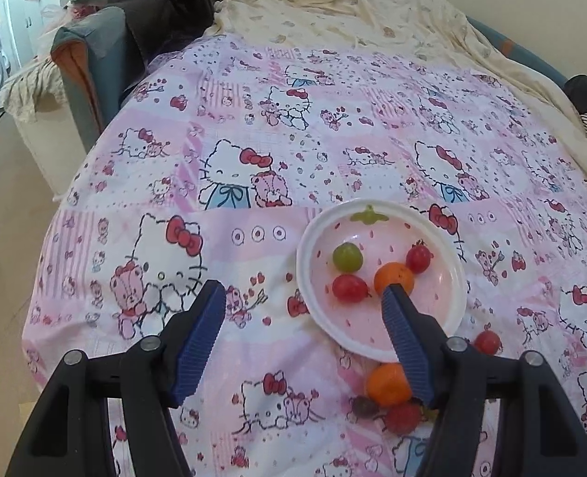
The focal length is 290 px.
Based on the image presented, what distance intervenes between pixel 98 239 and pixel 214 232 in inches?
5.21

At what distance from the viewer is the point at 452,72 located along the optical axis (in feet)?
2.444

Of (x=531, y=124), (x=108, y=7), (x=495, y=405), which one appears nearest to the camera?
(x=495, y=405)

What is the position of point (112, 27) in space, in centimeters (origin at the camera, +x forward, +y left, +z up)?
(31.1, 31.4, 34.5)

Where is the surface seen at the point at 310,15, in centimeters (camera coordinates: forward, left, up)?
(91.1, -6.2, 90.7)

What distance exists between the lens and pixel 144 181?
0.979ft

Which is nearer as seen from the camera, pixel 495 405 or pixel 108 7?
pixel 495 405

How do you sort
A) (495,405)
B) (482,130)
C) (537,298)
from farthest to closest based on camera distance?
1. (482,130)
2. (537,298)
3. (495,405)

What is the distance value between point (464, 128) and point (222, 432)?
65.1 centimetres

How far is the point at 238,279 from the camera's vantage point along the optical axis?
288 millimetres

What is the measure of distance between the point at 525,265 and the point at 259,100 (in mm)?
511

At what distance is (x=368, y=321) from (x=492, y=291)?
182 mm

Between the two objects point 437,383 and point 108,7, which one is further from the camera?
point 108,7

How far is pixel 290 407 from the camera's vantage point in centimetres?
21.4

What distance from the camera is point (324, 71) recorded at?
580mm

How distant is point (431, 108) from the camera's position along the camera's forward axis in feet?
1.700

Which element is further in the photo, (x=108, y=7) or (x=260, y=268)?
(x=108, y=7)

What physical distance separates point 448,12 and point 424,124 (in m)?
1.092

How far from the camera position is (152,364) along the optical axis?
0.223 ft

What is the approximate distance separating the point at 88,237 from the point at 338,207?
0.946 ft

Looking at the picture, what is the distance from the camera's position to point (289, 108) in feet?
1.517

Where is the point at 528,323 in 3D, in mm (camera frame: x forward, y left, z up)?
(256, -290, -115)

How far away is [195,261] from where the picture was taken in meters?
0.271
